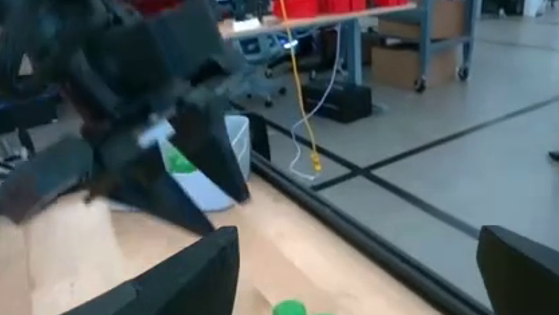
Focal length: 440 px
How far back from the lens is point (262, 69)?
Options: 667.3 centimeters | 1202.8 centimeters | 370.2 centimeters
370.2 centimeters
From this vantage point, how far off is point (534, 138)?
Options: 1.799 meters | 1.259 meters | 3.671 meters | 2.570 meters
2.570 meters
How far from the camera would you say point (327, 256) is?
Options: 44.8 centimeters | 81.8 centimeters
44.8 centimeters
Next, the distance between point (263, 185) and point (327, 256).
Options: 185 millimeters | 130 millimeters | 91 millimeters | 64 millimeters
185 millimeters
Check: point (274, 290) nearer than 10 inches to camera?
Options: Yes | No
No
